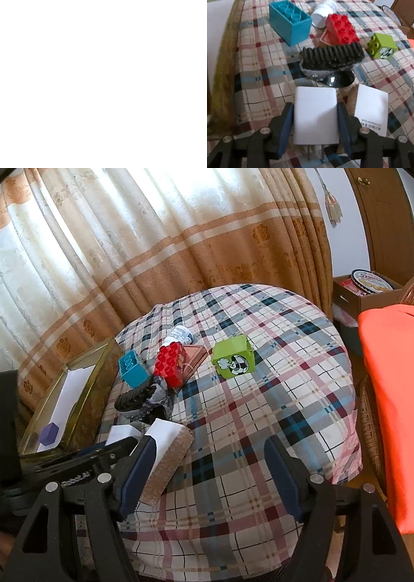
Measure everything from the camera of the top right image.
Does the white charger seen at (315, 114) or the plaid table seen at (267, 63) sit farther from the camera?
the plaid table
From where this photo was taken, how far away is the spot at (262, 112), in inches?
5.0 inches
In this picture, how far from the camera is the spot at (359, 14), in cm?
25.0 centimeters
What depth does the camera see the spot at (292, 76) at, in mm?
154 millimeters
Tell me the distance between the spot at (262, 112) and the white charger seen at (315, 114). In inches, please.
2.2 inches
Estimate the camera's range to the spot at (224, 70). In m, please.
0.102 meters
